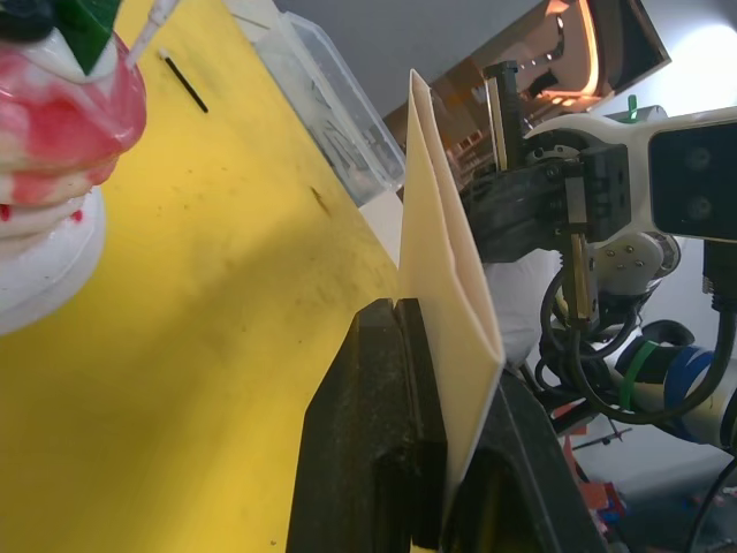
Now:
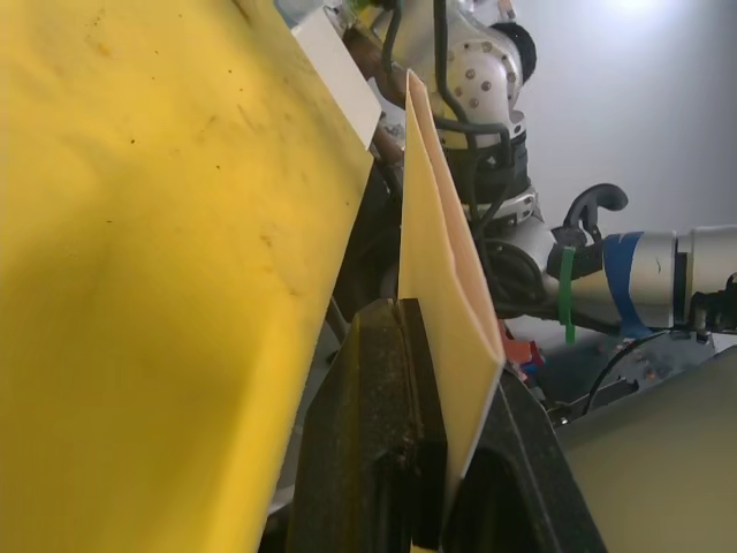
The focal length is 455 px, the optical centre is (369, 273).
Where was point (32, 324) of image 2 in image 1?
[176, 481]
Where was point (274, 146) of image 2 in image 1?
[343, 315]
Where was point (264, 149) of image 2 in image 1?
[335, 319]
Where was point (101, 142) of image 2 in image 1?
[224, 335]
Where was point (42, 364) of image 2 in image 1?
[180, 512]
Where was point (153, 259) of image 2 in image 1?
[252, 425]
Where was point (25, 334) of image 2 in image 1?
[172, 489]
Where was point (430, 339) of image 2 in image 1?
on the gripper
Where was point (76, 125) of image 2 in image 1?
[210, 325]
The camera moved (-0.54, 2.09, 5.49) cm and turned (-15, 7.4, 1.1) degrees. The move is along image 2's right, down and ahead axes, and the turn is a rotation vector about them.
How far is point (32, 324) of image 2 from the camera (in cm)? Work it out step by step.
Match in image 1: (176, 481)
Lens distortion: small
Corrected for the turn = (176, 481) rotated by (15, -7.4, -1.1) degrees = (125, 362)
Disparity in x = 125 - 32 = 93 px
Pixels from centre = 125 - 369 = -244 px
Depth = (focal length · move right - pixels from centre · move ahead) / disparity = (455 · (-0.54) - (-244) · 5.49) / 93 = (-245.7 - (-1339.56)) / 93 = 1093.86 / 93 = 11.8 cm
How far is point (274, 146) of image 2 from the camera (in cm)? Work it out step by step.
Match in image 1: (343, 315)
Lens distortion: small
Corrected for the turn = (343, 315) rotated by (15, -7.4, -1.1) degrees = (282, 196)
Disparity in y = 196 - 146 = 50 px
Pixels from centre = 196 - 273 = -77 px
Depth = (focal length · move down - pixels from centre · move ahead) / disparity = (455 · 2.09 - (-77) · 5.49) / 50 = (950.95 - (-422.73)) / 50 = 1373.68 / 50 = 27.5 cm
